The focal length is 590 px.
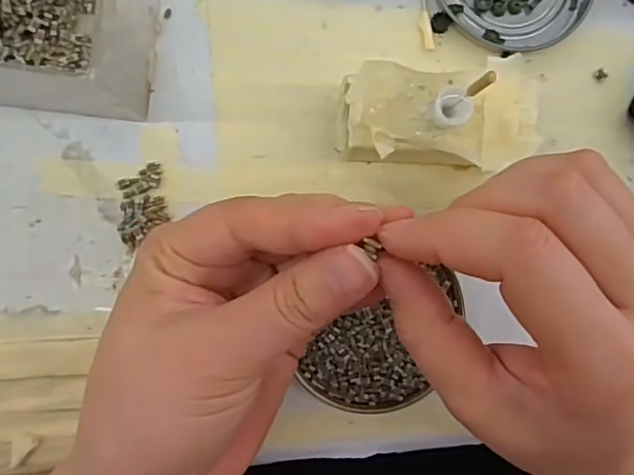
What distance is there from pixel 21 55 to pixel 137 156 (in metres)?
0.059

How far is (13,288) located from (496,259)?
0.206m

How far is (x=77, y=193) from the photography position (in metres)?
0.264

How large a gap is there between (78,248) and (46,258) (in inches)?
0.51

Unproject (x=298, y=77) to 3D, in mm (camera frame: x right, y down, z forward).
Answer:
(-7, -71, 266)

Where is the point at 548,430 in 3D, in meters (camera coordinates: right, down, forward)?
(0.067, 0.056, 0.164)

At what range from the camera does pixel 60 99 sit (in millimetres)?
264

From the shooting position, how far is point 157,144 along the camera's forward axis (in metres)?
0.265

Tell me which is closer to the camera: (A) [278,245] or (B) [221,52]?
(A) [278,245]

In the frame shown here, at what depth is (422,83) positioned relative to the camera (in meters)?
0.235

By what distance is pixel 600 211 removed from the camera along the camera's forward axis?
0.146 metres

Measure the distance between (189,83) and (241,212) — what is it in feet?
0.351

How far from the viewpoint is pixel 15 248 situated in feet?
0.863

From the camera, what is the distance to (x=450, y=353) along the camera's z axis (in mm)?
172

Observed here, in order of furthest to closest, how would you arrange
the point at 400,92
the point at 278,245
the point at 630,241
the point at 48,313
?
the point at 48,313 → the point at 400,92 → the point at 278,245 → the point at 630,241

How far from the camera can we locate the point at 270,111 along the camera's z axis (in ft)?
0.871

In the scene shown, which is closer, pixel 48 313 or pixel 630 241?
pixel 630 241

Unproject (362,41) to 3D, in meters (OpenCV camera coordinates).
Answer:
(0.022, -0.089, 0.267)

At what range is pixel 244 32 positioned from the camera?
0.266 m

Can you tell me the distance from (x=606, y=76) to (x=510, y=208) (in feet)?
0.533

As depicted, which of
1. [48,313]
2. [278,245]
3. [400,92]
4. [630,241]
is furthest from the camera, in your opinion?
[48,313]

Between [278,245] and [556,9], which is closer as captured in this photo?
[278,245]

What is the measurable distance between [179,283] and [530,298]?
11.1cm
